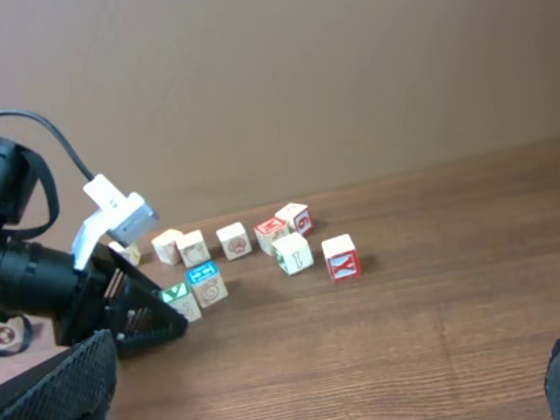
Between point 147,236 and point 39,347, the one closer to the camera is point 39,347.
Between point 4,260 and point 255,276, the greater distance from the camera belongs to point 255,276.
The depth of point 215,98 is 59.6 cm.
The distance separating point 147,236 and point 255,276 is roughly 24.7 cm.
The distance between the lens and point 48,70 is 59.7 cm.
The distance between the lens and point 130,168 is 65.0 cm.
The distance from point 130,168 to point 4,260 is 30.5 cm.
